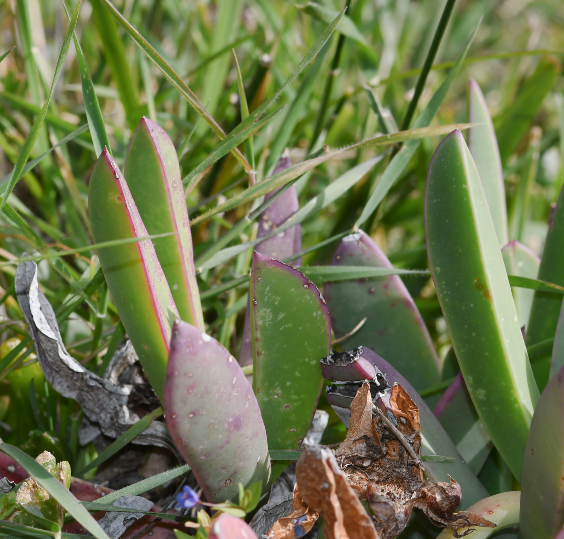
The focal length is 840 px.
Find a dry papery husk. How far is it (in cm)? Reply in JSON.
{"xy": [372, 478], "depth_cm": 16.1}
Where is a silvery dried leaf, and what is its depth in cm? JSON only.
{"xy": [73, 373], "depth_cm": 18.3}
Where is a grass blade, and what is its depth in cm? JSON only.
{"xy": [321, 159], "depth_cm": 18.3}
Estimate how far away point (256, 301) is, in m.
0.172
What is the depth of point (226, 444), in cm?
15.6
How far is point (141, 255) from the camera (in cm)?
15.9
